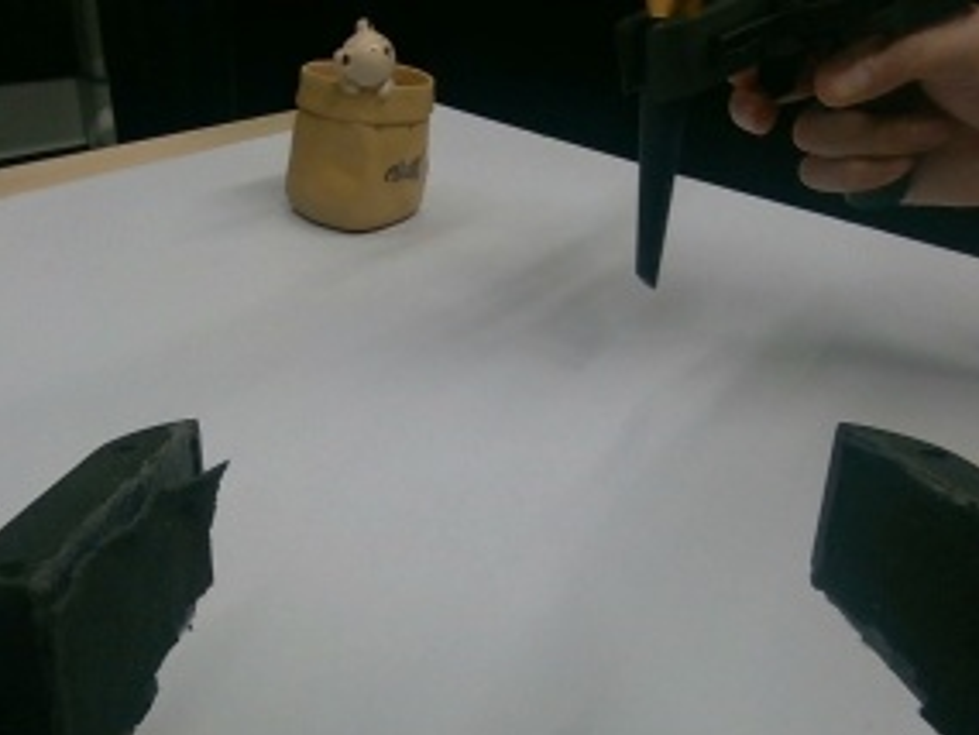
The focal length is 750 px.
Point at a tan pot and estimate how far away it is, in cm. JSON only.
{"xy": [358, 145], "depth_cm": 39.3}
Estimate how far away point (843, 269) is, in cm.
46.8
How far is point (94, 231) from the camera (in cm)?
38.2
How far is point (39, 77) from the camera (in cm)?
164.3
